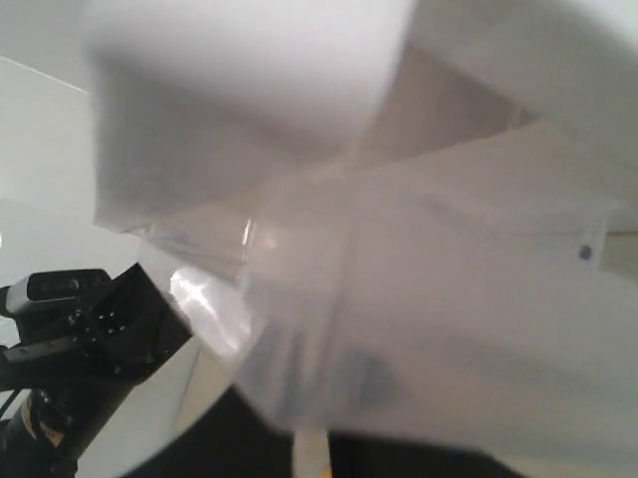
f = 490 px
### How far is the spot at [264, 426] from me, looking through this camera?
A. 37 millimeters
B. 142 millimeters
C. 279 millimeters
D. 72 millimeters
D

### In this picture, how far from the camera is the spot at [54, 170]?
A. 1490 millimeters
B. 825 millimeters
B

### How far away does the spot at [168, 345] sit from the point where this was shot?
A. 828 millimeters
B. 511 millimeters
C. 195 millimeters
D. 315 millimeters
D

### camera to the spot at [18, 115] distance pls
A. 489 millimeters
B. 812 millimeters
B

